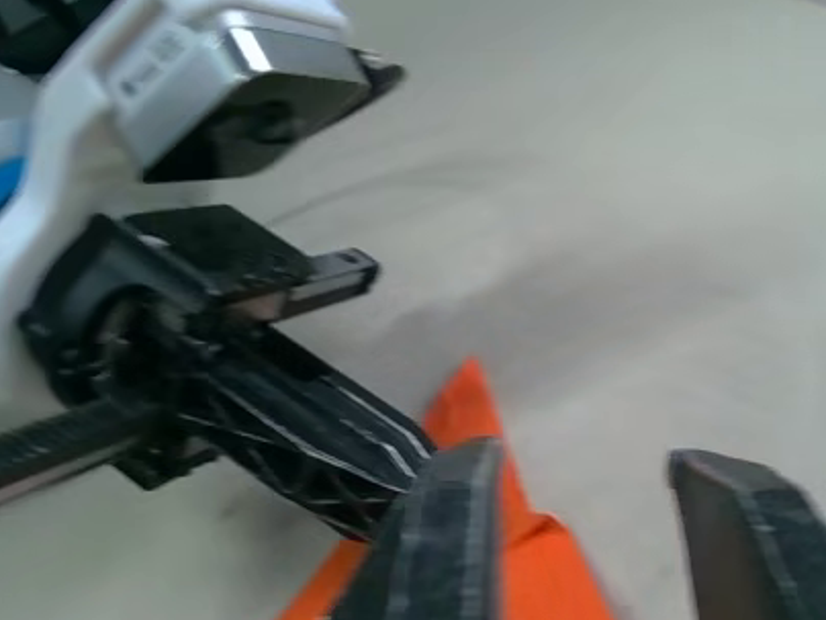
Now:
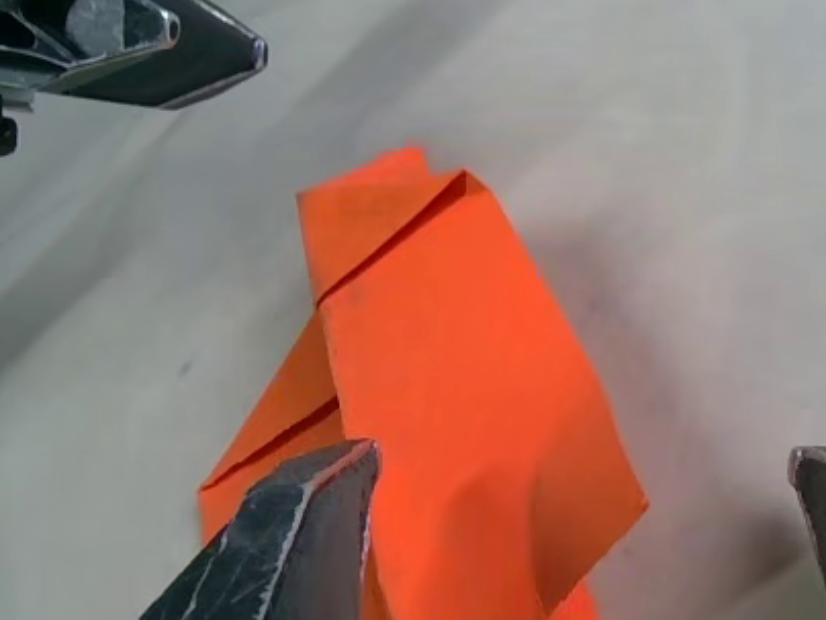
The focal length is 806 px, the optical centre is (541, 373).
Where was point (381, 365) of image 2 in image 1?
hidden
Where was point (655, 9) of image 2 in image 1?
[695, 289]
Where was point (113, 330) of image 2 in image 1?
hidden
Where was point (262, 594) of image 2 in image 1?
on the gripper
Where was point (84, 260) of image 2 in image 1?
hidden
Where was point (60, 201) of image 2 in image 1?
hidden
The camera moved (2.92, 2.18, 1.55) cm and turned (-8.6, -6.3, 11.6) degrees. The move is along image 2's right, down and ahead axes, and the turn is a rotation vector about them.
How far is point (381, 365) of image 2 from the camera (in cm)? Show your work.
In image 1: hidden, so can't triangulate
Estimated depth ≈ 13.1 cm
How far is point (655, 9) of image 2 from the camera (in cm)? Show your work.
In image 1: (695, 289)
Lens distortion: small
Corrected for the turn = (695, 289) rotated by (8.6, 6.3, -11.6) degrees = (761, 120)
Parallax in y = 120 - 9 = 111 px
Pixels from centre = 120 - 373 = -253 px
Depth = (focal length × move down - pixels from centre × move ahead) / parallax = (806 × 2.18 - (-253) × 1.55) / 111 = (1757.08 - (-392.15)) / 111 = 2149.23 / 111 = 19.4 cm
